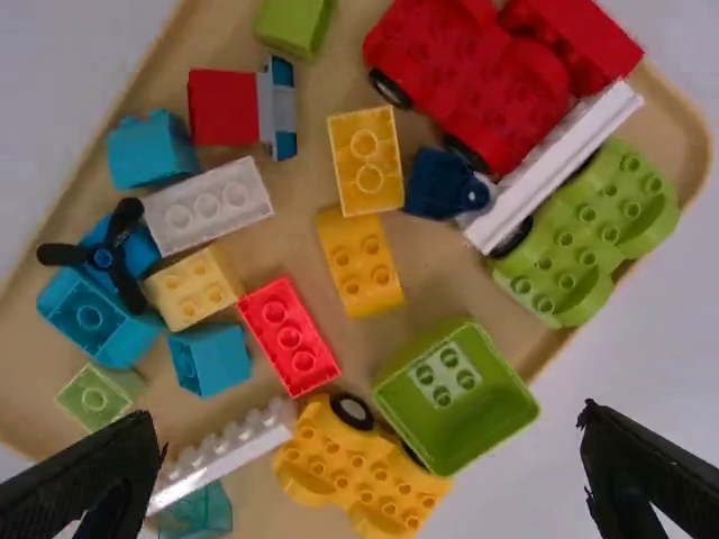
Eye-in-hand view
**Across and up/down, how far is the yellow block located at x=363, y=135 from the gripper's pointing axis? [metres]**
0.003 m to the left; 0.040 m up

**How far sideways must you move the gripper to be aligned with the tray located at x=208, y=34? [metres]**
0.082 m to the left

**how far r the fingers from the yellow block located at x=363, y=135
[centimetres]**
15.4 cm

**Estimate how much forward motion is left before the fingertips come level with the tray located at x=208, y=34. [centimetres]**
18.2 cm

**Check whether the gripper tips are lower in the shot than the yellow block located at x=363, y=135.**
yes

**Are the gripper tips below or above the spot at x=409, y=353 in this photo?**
below

